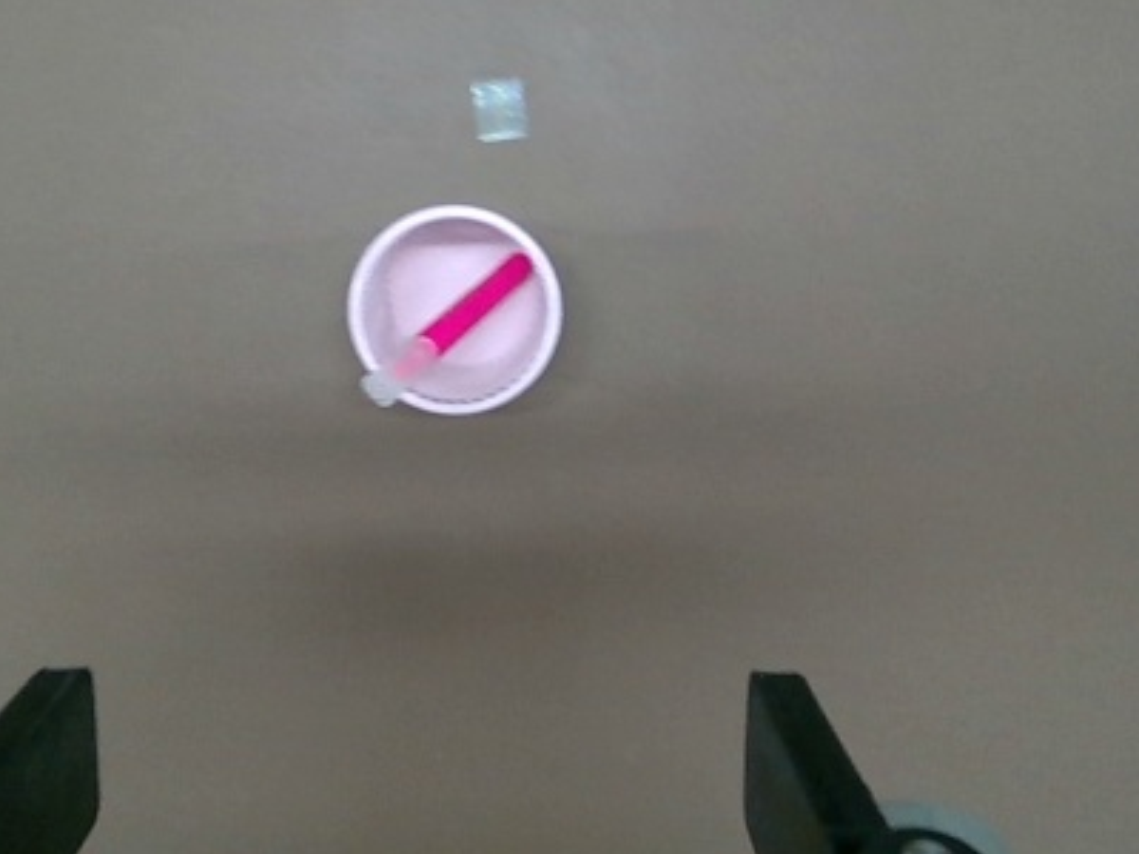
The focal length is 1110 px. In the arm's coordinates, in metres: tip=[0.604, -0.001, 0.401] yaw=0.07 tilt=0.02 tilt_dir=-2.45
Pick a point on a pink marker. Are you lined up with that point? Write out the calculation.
Pink marker: pixel (445, 331)
Spot straight below the gripper: (486, 327)
Gap right in the image ≈ -0.018 m
Gap up in the image ≈ 0.005 m
Image right, in the arm's axes = (cos(yaw), sin(yaw)) = (cos(0.07), sin(0.07)) = (0.998, 0.070)
Image up, in the arm's axes = (-sin(yaw), cos(yaw)) = (-0.070, 0.998)
Move = gap right × image right + gap up × image up = -0.018 × (0.998, 0.070) + 0.005 × (-0.070, 0.998) = (-0.018, 0.004) m
New position = tip + move = (0.604, -0.001) + (-0.018, 0.004) = (0.586, 0.003) m
Length of the move = √((-0.018)² + 0.004²) = 0.018 m
Lined up (within 0.02 m)? 0.018 < 0.02, so yes
